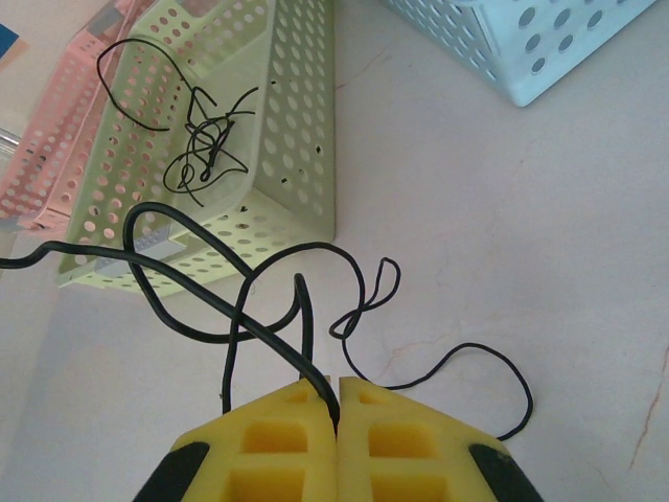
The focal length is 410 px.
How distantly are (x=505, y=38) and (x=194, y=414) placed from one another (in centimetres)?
28.6

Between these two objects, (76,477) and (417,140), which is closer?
(417,140)

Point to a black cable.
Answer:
(199, 314)

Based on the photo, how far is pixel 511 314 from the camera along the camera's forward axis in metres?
0.185

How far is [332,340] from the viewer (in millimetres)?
237

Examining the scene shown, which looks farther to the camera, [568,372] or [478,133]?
[478,133]

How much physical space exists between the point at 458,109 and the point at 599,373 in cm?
16.0

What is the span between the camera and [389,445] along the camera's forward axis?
0.073 meters

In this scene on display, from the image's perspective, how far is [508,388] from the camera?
0.175 m

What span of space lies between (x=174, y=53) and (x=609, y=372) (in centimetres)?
47.2

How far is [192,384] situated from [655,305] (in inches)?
10.79

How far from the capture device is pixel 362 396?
0.082 metres

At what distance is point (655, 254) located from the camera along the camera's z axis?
162mm

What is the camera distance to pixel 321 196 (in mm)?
255

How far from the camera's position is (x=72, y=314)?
45.2cm

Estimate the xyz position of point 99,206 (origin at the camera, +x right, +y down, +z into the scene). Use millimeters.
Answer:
(-193, -37, 339)

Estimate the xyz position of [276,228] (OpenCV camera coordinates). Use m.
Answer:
(-0.032, -0.013, 0.235)

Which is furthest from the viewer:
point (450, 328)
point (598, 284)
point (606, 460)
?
point (450, 328)
